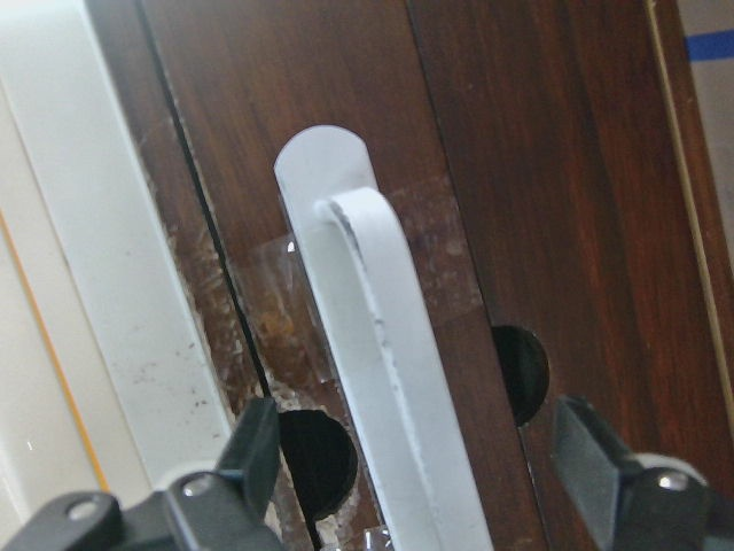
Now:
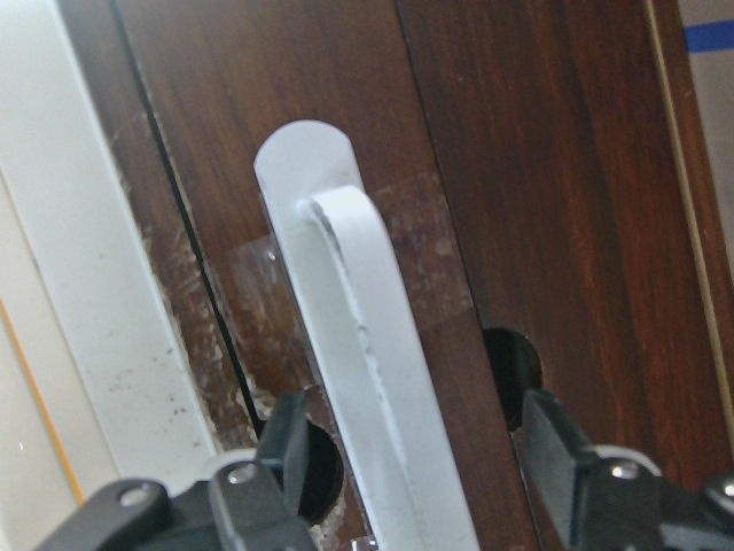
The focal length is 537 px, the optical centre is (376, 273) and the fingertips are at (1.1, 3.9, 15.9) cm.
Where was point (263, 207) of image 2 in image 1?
[282, 207]
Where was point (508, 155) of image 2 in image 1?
[516, 159]
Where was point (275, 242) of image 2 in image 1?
[294, 241]
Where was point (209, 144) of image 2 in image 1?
[231, 147]
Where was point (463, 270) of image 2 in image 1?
[473, 269]
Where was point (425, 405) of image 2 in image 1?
[439, 396]
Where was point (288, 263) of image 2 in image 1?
[306, 261]
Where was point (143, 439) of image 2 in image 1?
[166, 429]
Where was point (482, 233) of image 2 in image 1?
[491, 234]
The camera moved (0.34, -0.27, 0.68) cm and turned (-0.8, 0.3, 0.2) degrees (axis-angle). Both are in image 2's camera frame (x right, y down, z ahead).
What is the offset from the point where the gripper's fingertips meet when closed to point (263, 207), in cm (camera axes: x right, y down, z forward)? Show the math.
Same point in image 1: (282, 207)
Lens distortion: small
Without the rotation = (282, 207) rotated by (0.8, -0.3, -0.2) degrees = (279, 200)
Shift in x = 279 − 263 = 16 px
Pixels from centre = 279 − 376 = -97 px
Depth = (focal length × move right − pixels from centre × move ahead) / shift = (537 × 0.34 − (-97) × 0.68) / 16 = (182.58 − (-65.96)) / 16 = 248.54 / 16 = 15.5 cm
Right of the camera = (x − centre x) × depth / focal length = (263 − 376) × 15.5 / 537 = -3.3 cm
Down from the camera = (y − centre y) × depth / focal length = (207 − 273) × 15.5 / 537 = -1.9 cm
From the fingertips = (right, down, depth) − fingertips = (-3.3, -1.9, 15.5) − (1.1, 3.9, 15.9) = (-4.4, -5.8, -0.4) cm
Is that point where the fingertips would close? no
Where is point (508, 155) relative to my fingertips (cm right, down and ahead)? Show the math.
Same point in image 1: (516, 159)
Lens distortion: small
Without the rotation = (516, 159) rotated by (0.8, -0.3, -0.2) degrees = (513, 151)
Shift in x = 513 − 508 = 5 px, too small to triangulate
Estimated depth ≈ 18.3 cm
Right of the camera = (x − centre x) × depth / focal length = (508 − 376) × 18.3 / 537 = 4.5 cm
Down from the camera = (y − centre y) × depth / focal length = (155 − 273) × 18.3 / 537 = -4.0 cm
From the fingertips = (right, down, depth) − fingertips = (4.5, -4.0, 18.3) − (1.1, 3.9, 15.9) = (3.4, -7.9, 2.4) cm
Is that point where the fingertips would close? no
